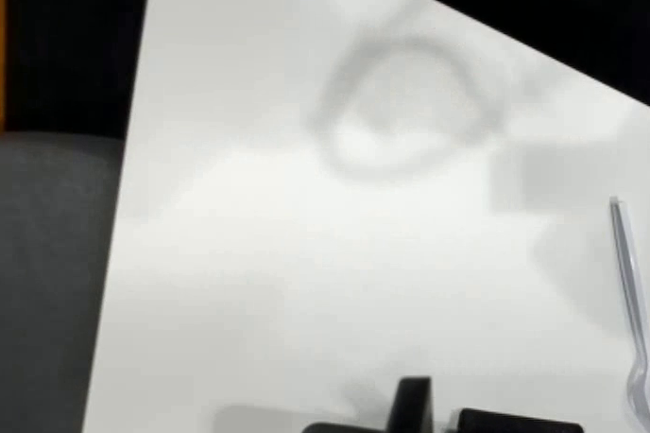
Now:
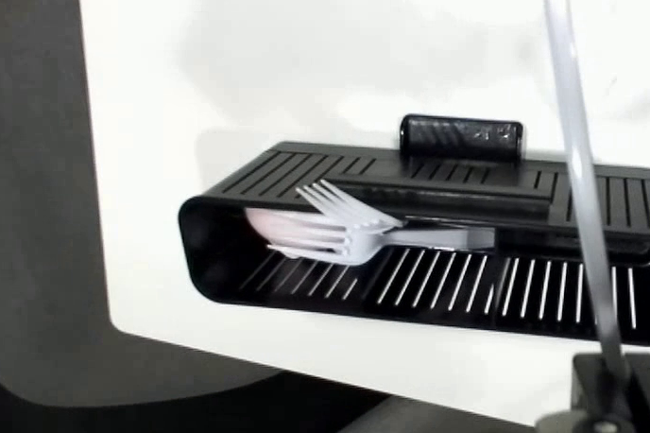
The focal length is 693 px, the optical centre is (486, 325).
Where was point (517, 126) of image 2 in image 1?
[577, 429]
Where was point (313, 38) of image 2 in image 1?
[374, 331]
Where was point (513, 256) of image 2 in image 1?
out of view
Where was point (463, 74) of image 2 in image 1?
[528, 377]
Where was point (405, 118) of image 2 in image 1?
[462, 412]
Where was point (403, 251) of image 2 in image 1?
out of view
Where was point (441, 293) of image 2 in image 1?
out of view
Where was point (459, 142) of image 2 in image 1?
out of view
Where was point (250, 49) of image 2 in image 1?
[302, 335]
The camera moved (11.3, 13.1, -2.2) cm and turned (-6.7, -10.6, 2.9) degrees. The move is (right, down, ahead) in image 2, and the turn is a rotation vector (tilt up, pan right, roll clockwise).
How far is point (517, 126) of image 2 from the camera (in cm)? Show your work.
Same point in image 1: (577, 429)
Lens distortion: small
Without the rotation = (577, 429) rotated by (6.7, 10.6, -2.9) degrees = (714, 342)
Disparity in y = 342 - 126 = 216 px
Pixels from centre = 342 - 325 = 17 px
Depth = (focal length * move down - pixels from centre * move ahead) / disparity = (693 * 13.1 - 17 * (-2.2)) / 216 = (9078.3 - (-37.4)) / 216 = 9115.7 / 216 = 42.2 cm
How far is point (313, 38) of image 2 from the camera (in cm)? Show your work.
Same point in image 1: (374, 331)
Lens distortion: small
Without the rotation = (374, 331) rotated by (6.7, 10.6, -2.9) degrees = (501, 252)
Disparity in y = 252 - 38 = 214 px
Pixels from centre = 252 - 325 = -73 px
Depth = (focal length * move down - pixels from centre * move ahead) / disparity = (693 * 13.1 - (-73) * (-2.2)) / 214 = (9078.3 - 160.6) / 214 = 8917.7 / 214 = 41.7 cm
